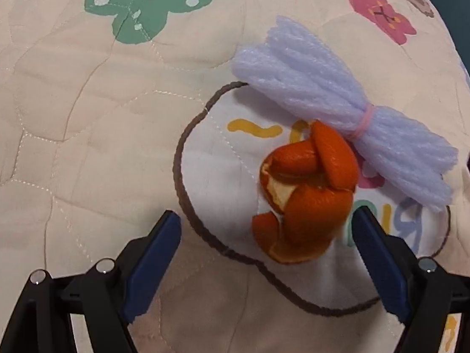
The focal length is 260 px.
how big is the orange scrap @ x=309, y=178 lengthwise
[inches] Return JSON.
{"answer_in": 2.7}
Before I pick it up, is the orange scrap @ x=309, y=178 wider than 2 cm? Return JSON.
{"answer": true}
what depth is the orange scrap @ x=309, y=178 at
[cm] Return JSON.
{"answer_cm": 11.8}
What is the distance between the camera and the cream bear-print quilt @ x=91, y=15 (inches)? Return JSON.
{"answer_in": 5.3}
